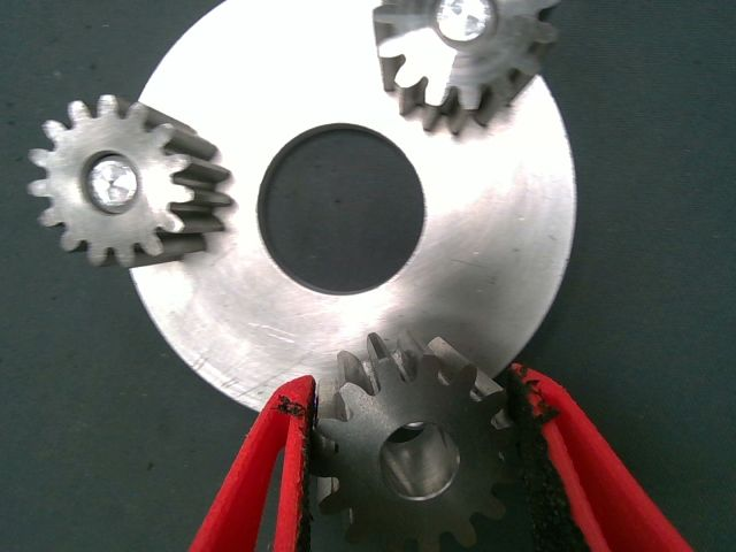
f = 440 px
farther object (the round plate at (495, 246) | the smaller gear at (411, 454)) = The round plate.
depth of the surface at (596, 35) = 13.1 cm.
nearer of the surface at (660, 491) and the surface at (467, 58) = The surface at (467, 58).
depth at the surface at (198, 250) = 12.7 cm.
the round plate at (495, 246) / the smaller gear at (411, 454) distance = 6.5 cm.
distance from camera to the surface at (99, 506) = 14.9 cm.
